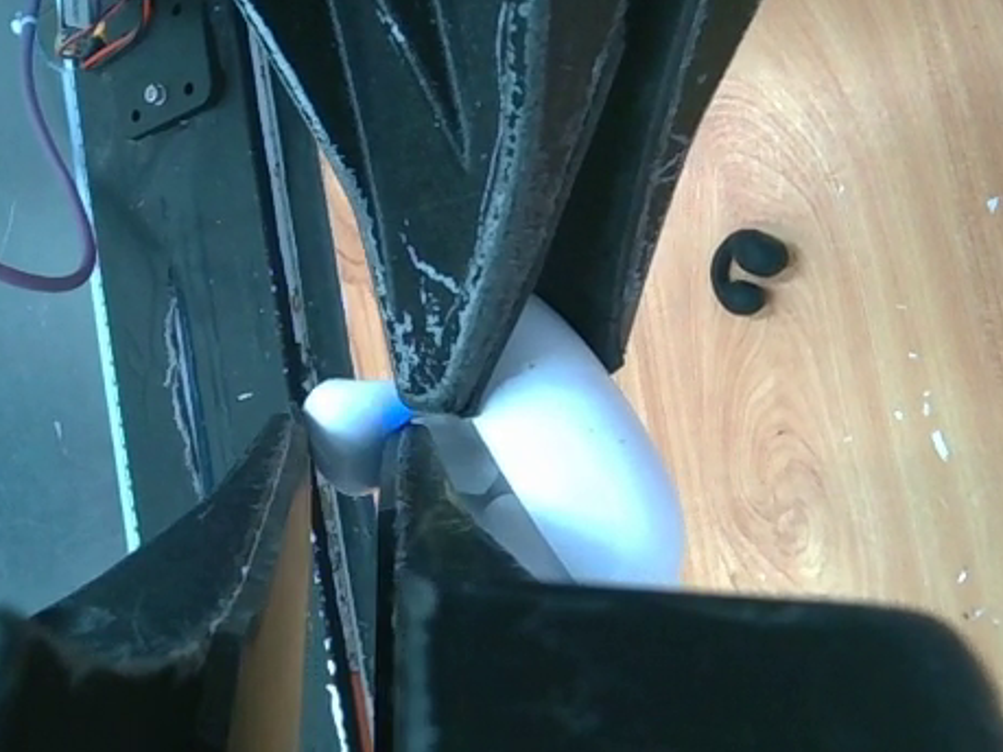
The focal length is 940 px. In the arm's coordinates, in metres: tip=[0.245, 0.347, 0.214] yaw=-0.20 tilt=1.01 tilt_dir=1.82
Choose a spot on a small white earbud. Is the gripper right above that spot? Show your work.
Small white earbud: at (348, 427)
Spot straight below the gripper: (700, 378)
Offset right in the image ≈ 0.008 m, ignoring height (the point only appears left of the landing spot because of the viewpoint)
Offset up in the image ≈ 0.005 m, ignoring height (the point only appears below the landing spot because of the viewpoint)
Image right, in the arm's axes = (cos(yaw), sin(yaw)) = (cos(-0.20), sin(-0.20)) = (0.980, -0.199)
Image up, in the arm's axes = (-sin(yaw), cos(yaw)) = (0.199, 0.980)
Move = offset right · image right + offset up · image up = 0.008 · (0.980, -0.199) + 0.005 · (0.199, 0.980) = (0.009, 0.003) m
Target = tip + move = (0.245, 0.347) + (0.009, 0.003) = (0.254, 0.350) m
Length of the move = √(0.009² + 0.003²) = 0.009 m
Lined up (within 0.02 m)? 0.009 < 0.02, so yes
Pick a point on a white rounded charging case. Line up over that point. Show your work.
White rounded charging case: at (595, 471)
Spot straight below the gripper: (700, 378)
Offset right in the image ≈ 0.048 m, ignoring height (the point only appears left of the landing spot because of the viewpoint)
Offset up in the image ≈ 0.001 m
Image right, in the arm's axes = (cos(yaw), sin(yaw)) = (cos(-0.20), sin(-0.20)) = (0.980, -0.199)
Image up, in the arm's axes = (-sin(yaw), cos(yaw)) = (0.199, 0.980)
Move = offset right · image right + offset up · image up = 0.048 · (0.980, -0.199) + 0.001 · (0.199, 0.980) = (0.047, -0.009) m
Target = tip + move = (0.245, 0.347) + (0.047, -0.009) = (0.292, 0.338) m
Length of the move = √(0.047² + (-0.009)²) = 0.048 m
Lined up to begin with (within 0.02 m)? 0.048 ≥ 0.02, so no
